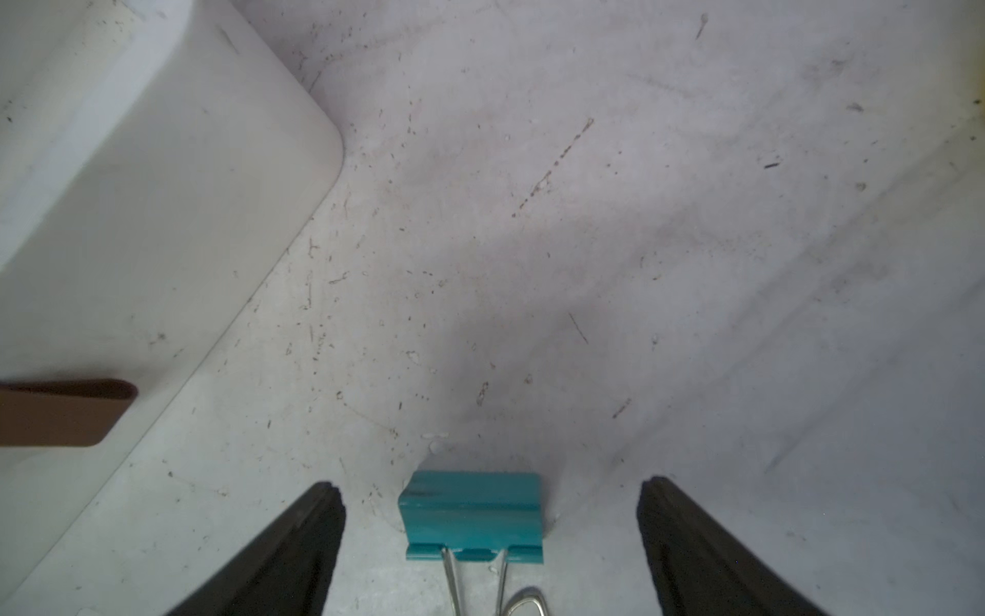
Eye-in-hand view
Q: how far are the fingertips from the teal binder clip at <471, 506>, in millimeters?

~34 mm

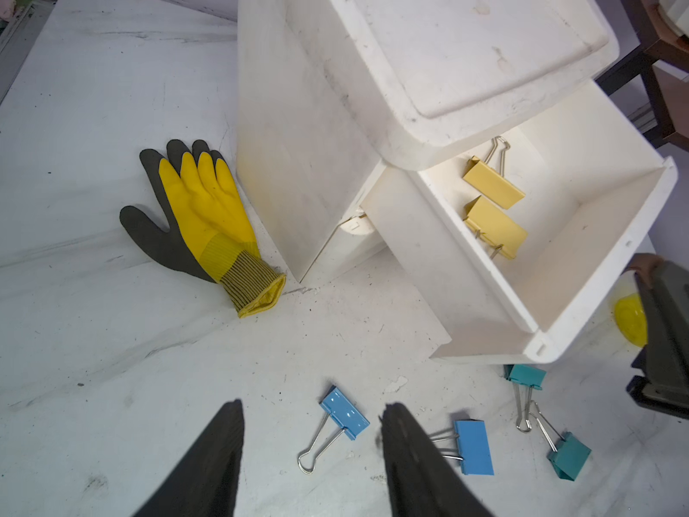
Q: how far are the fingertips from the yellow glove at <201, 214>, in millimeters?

~297 mm

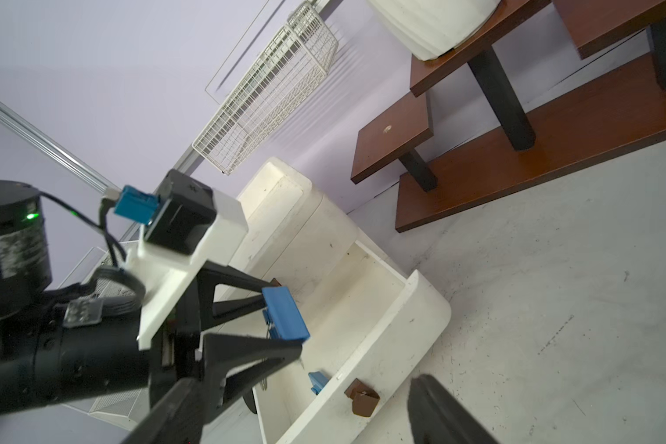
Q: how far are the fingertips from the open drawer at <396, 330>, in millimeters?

~250 mm

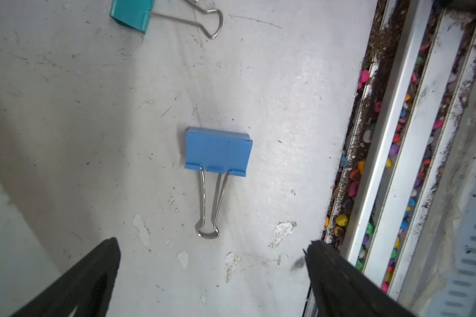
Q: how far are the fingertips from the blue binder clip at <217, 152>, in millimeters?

~70 mm

